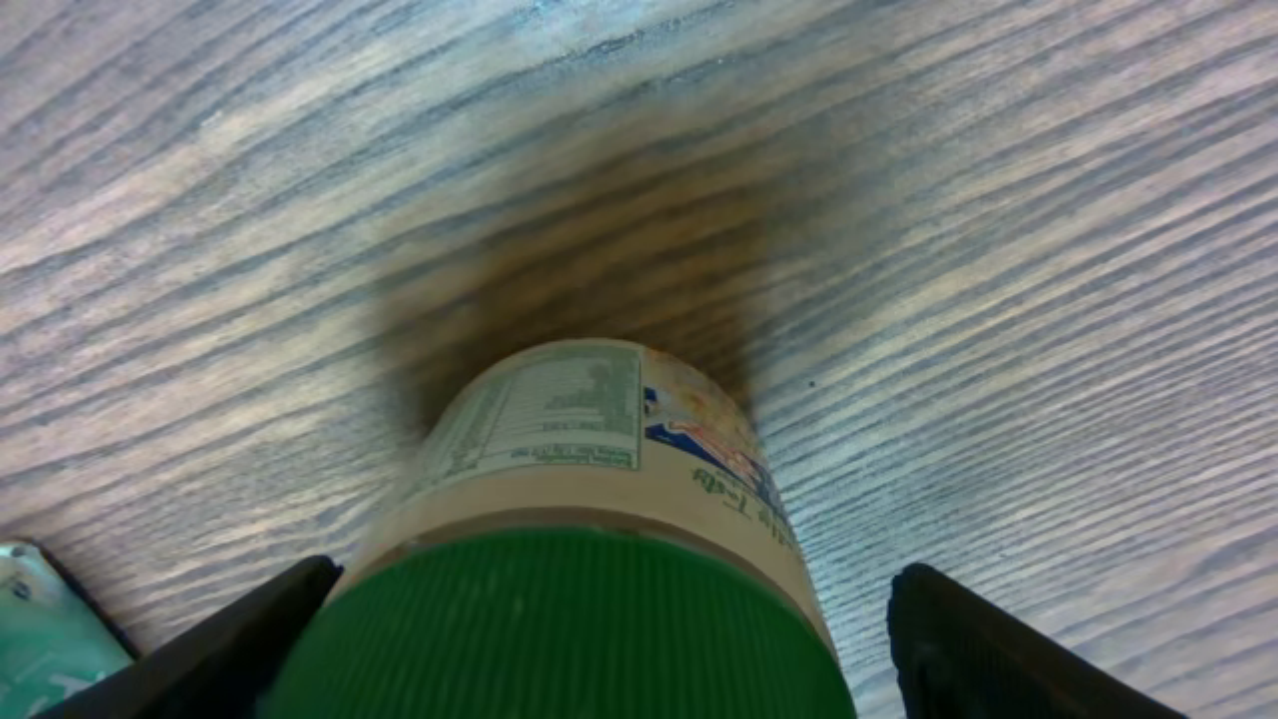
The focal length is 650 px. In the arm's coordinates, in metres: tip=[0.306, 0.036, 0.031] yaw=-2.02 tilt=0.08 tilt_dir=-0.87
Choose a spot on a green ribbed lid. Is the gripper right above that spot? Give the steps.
Green ribbed lid: at (582, 602)
Going straight down, the gripper lands at: (627, 459)
Offset right in the picture ≈ -0.005 m
Offset up in the picture ≈ 0.022 m, after correcting for the viewing angle (in raw pixels, the point is below the landing spot)
Picture right, in the arm's axes = (cos(yaw), sin(yaw)) = (cos(-2.02), sin(-2.02)) = (-0.434, -0.901)
Picture up, in the arm's axes = (-sin(yaw), cos(yaw)) = (0.901, -0.434)
Move = offset right × picture right + offset up × picture up = -0.005 × (-0.434, -0.901) + 0.022 × (0.901, -0.434) = (0.022, -0.005) m
Target = tip + move = (0.306, 0.036) + (0.022, -0.005) = (0.328, 0.031) m
Distance to move = √(0.022² + (-0.005)²) = 0.023 m
Lined up (within 0.02 m)? 0.023 ≥ 0.02, so no
